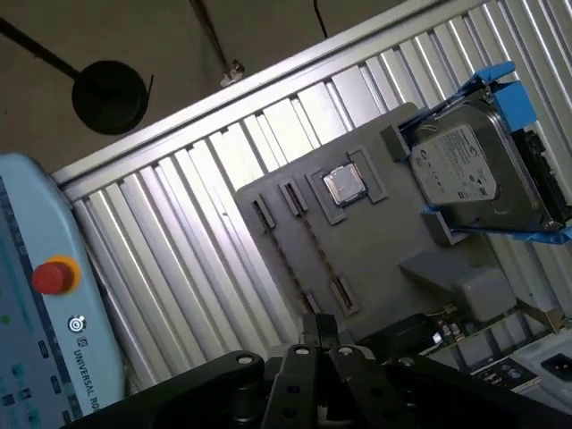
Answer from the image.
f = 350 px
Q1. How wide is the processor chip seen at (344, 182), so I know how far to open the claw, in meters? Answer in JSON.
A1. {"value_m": 0.033}

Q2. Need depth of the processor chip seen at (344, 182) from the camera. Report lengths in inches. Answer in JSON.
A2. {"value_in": 13.7}

